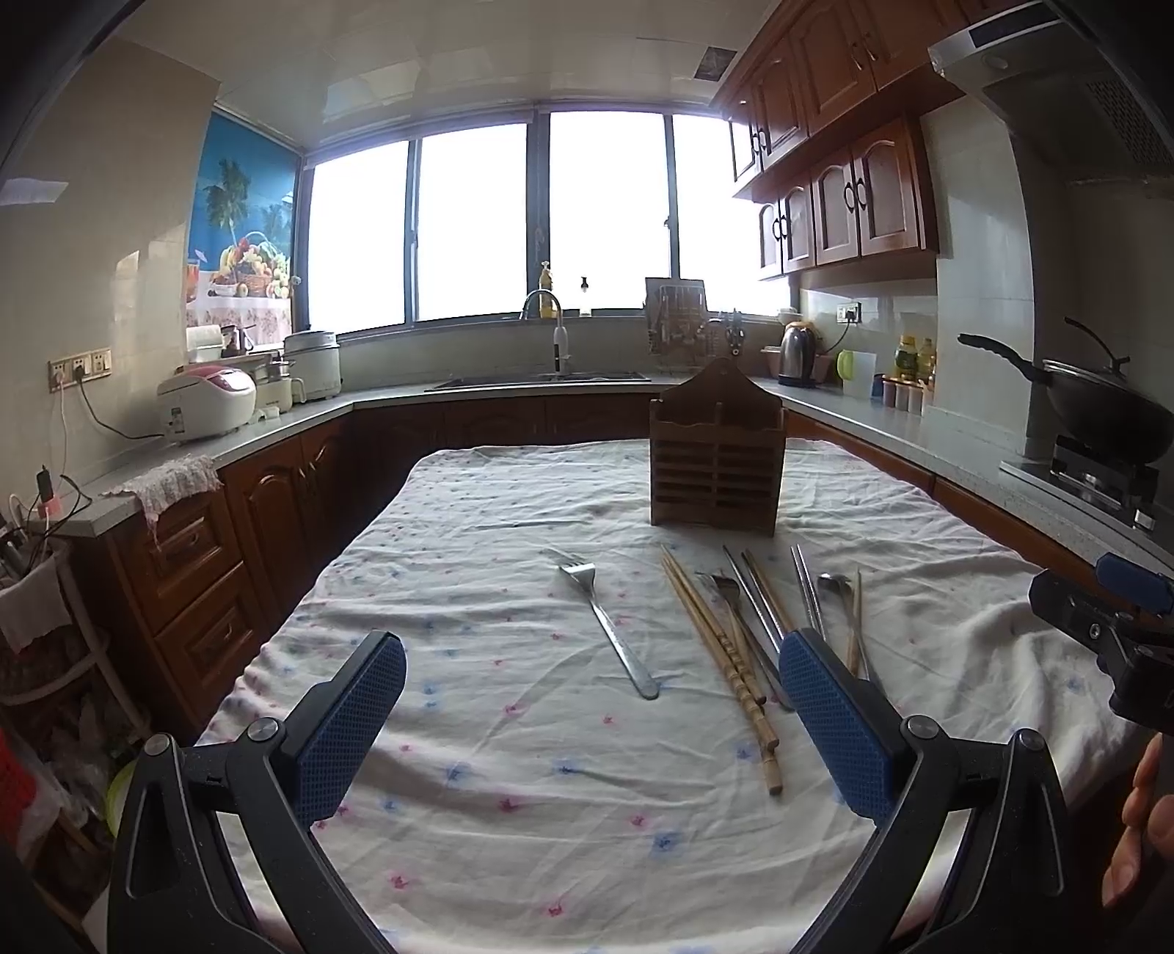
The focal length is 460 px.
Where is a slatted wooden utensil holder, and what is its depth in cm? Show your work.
Pixel: (719, 439)
Edge pixels: (650, 437), (783, 450)
Apparent size = √((783 - 650)² + (450 - 437)²) = 134 px
Real size ≈ 14.1 cm
Depth = focal length · real size / apparent size = 460 · 14.1 / 134 = 48.4 cm
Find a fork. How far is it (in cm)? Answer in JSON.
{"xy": [577, 568], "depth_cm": 40.4}
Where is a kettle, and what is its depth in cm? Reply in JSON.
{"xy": [800, 339], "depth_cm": 157.1}
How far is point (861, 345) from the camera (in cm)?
168.5
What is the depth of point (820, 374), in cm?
173.7
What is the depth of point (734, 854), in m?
0.156
